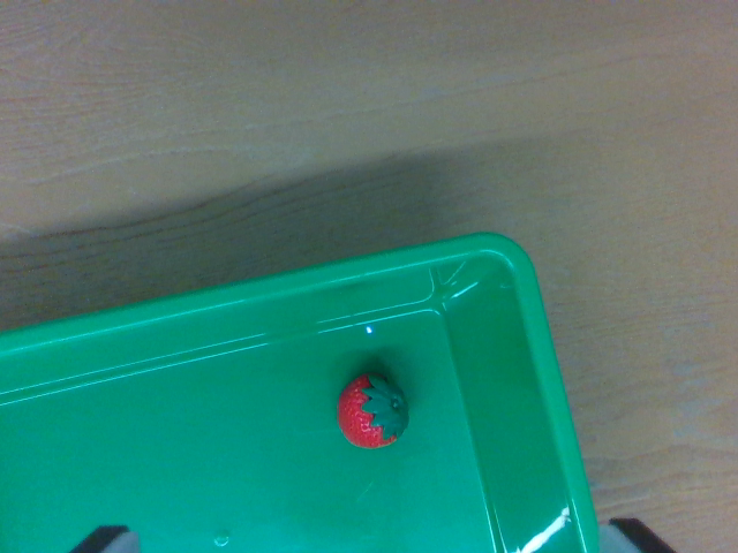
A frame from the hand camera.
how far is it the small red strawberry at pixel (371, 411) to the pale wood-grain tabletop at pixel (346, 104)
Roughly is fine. My estimate is 0.21m.
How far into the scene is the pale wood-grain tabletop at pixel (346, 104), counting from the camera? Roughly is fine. The depth is 0.48m.
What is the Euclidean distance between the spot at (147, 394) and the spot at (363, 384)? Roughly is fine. About 0.14m apart.
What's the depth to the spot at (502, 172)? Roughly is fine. 0.48m.
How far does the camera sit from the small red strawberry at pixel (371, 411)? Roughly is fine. It's 0.42m away.
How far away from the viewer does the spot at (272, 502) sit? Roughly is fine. Somewhere near 0.46m.
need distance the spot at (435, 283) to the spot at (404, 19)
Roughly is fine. That's roughly 0.19m.
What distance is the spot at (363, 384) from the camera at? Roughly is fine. It's roughly 0.43m from the lens.
